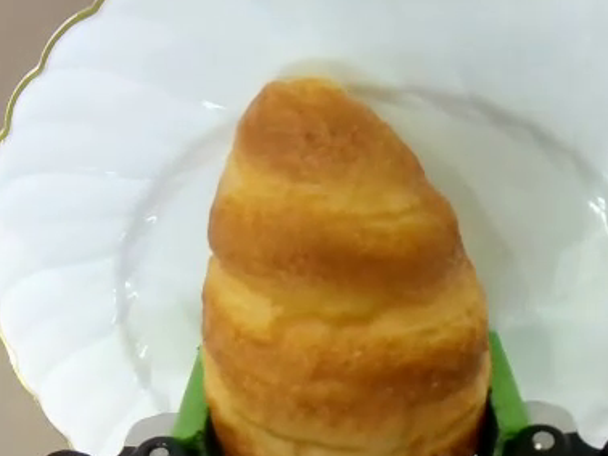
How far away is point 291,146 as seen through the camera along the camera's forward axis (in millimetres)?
99

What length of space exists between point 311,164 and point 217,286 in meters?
0.028

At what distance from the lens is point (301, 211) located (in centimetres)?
9.8

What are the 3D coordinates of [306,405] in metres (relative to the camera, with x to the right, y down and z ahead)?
(0.000, 0.031, 0.097)

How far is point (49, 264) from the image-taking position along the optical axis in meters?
0.145

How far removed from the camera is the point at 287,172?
0.099 metres

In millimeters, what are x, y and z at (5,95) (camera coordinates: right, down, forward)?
(-79, -34, 137)

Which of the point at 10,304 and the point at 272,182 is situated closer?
the point at 272,182

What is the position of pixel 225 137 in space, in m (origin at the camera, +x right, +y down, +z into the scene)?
(-0.017, -0.019, 0.121)

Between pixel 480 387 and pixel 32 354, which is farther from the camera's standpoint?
pixel 32 354

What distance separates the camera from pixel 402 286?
0.331ft

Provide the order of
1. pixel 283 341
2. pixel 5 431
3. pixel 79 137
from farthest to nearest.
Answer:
pixel 5 431 > pixel 79 137 > pixel 283 341

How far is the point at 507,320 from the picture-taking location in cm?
13.6

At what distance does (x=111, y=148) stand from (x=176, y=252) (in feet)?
0.100

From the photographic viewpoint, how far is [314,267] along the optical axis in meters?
0.096

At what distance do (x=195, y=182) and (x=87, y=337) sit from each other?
0.064 metres

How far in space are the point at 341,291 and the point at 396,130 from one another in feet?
0.123

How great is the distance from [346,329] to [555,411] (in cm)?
5.1

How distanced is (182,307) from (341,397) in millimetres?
65

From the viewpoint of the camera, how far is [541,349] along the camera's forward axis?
0.454 ft

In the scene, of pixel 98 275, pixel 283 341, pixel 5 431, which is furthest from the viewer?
pixel 5 431

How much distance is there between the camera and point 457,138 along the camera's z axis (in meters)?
0.114
